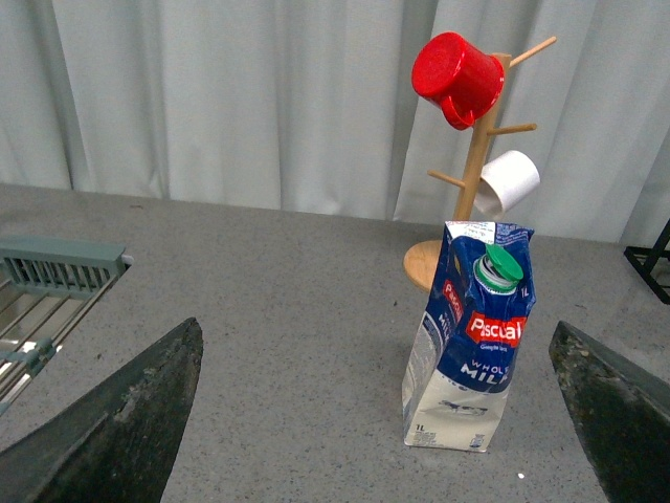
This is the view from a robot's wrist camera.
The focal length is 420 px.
Q1. Q: in the end effector's frame, how should the end effector translate to align with the red cup near x=462, y=79? Use m. Use signs: + is right and down.
A1. [+0.112, -0.016]

Q2. Is the smooth green plastic cap near x=508, y=267 to the gripper's left or to its right?
A2. right

Q3. The red cup near x=462, y=79: how far in front of the fingers, along the direction the hand points? Use m.
A3. 0.351

